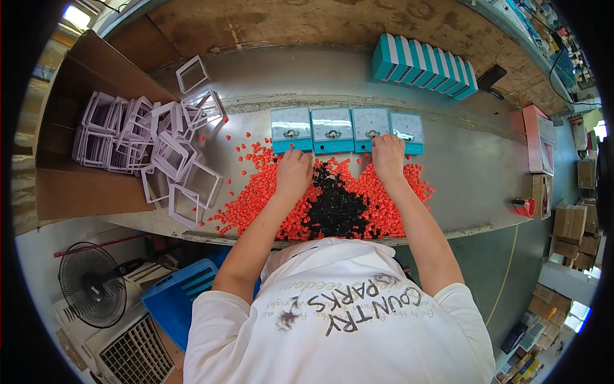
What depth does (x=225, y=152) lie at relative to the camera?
0.51 metres

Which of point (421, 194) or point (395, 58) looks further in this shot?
point (421, 194)

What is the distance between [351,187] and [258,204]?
243 mm

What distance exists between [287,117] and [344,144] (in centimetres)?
15.9

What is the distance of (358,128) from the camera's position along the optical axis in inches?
18.34

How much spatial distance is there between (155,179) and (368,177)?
0.71 meters

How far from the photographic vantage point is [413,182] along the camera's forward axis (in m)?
0.49

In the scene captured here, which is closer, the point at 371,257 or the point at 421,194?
the point at 371,257

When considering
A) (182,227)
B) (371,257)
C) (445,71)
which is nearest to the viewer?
(371,257)

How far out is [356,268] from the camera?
0.902ft

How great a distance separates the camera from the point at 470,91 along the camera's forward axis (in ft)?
1.39

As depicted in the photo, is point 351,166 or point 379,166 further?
point 351,166

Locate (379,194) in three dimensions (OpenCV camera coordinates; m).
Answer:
(0.176, 0.020, 0.494)

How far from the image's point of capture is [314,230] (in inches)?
19.63

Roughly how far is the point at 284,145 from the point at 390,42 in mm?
415

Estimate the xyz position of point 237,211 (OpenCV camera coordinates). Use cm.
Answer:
(-20.2, 6.7, 50.0)

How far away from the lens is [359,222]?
49.4 cm

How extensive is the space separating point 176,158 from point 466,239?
76.09 inches

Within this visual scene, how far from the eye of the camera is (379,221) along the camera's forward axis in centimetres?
49.6

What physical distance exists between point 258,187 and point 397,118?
0.41 m

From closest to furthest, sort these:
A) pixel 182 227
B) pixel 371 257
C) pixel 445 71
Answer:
1. pixel 371 257
2. pixel 445 71
3. pixel 182 227

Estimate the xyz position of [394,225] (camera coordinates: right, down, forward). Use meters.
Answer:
(0.222, 0.106, 0.493)

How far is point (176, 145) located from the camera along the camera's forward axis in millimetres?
438
